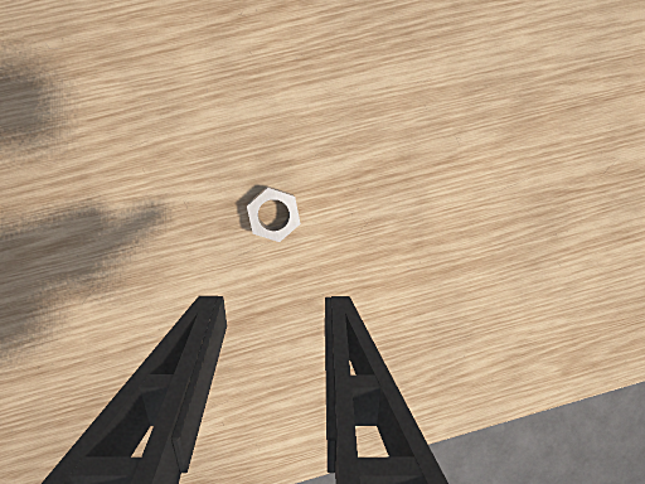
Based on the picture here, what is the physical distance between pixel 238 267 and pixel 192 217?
0.038m

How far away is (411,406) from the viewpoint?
28.1 cm

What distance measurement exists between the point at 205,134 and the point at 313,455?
207 mm

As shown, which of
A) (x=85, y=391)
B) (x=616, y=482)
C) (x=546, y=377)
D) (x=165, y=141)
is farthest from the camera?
(x=616, y=482)

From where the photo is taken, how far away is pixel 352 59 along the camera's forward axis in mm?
232

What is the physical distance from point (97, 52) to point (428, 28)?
0.171m

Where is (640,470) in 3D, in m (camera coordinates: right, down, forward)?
(0.946, 0.680, 1.296)

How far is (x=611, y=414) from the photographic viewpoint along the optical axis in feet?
4.066

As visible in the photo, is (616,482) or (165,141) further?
(616,482)

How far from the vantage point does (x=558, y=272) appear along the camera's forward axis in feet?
0.902

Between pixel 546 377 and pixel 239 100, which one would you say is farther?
pixel 546 377

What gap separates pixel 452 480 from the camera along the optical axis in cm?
121.3

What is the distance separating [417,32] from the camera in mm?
234

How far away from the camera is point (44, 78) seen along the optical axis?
0.705 feet

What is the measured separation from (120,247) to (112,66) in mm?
93

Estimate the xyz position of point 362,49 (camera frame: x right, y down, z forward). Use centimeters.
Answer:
(2.1, -10.2, 23.2)

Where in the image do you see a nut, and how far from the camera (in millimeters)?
[277, 230], 234 millimeters

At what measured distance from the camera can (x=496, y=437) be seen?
1204mm
